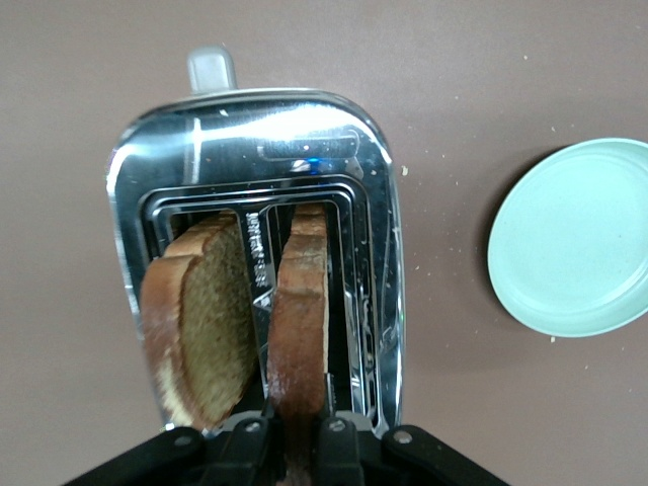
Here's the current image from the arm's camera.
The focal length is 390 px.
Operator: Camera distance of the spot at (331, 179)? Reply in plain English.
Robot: Approximately 19.3 centimetres.
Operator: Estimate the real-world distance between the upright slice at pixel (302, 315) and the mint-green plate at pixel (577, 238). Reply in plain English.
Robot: Around 37.0 centimetres, point to point.
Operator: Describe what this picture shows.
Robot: A gripper is at a shiny metal toaster holding two slices of bread, with a round plate to the right on a brownish surface scattered with crumbs.
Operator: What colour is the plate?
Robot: The plate is a pale mint green.
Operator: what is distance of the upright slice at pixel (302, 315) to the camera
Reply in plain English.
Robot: About 12.7 centimetres from the camera.
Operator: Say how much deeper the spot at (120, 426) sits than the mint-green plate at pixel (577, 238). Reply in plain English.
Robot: 6.6 centimetres farther.
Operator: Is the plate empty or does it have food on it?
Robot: The plate is empty apart from perhaps a few tiny specks.
